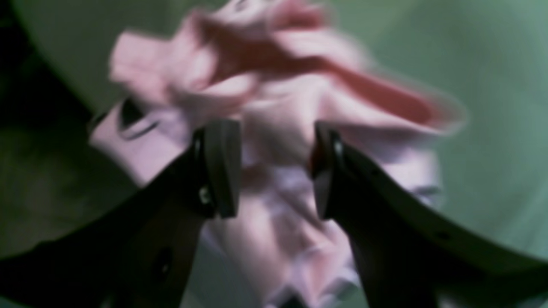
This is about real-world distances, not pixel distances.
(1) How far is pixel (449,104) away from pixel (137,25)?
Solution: Somewhere around 29.3cm.
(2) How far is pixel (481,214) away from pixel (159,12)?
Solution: Somewhere around 35.1cm.
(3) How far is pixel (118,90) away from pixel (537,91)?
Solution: Somewhere around 40.6cm.
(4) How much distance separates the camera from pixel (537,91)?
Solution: It's 23.7cm away.
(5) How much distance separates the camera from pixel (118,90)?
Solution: 19.7cm or so.
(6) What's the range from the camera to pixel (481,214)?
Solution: The depth is 22.8cm.
